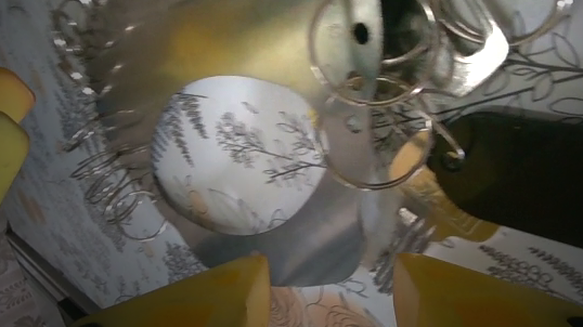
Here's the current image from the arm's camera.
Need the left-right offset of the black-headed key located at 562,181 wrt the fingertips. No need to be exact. Right by 4 cm
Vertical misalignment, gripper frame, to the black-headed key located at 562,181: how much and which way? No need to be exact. Up by 3 cm
